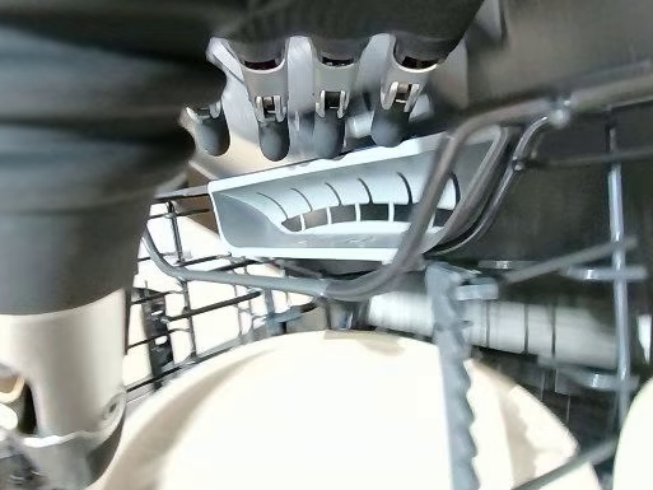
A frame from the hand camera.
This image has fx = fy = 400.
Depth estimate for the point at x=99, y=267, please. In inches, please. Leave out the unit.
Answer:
2.4
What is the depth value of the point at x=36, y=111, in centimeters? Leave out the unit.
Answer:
4.7
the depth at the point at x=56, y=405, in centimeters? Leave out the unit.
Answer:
6.7
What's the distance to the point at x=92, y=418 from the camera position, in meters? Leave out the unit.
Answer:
0.074
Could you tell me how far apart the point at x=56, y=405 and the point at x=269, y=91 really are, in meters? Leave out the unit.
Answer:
0.118
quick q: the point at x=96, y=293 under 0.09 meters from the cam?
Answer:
yes
